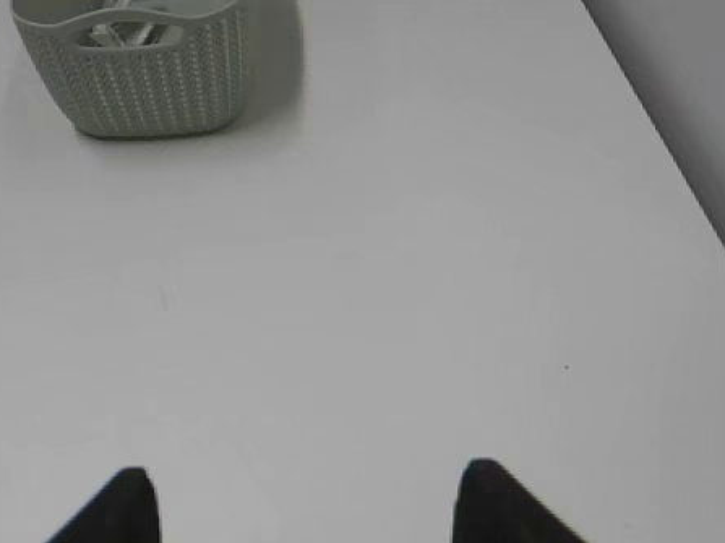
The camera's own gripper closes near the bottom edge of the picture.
Is the basket at (177, 85) less than 200 mm away from the gripper tips or not? Yes or no? Answer: no
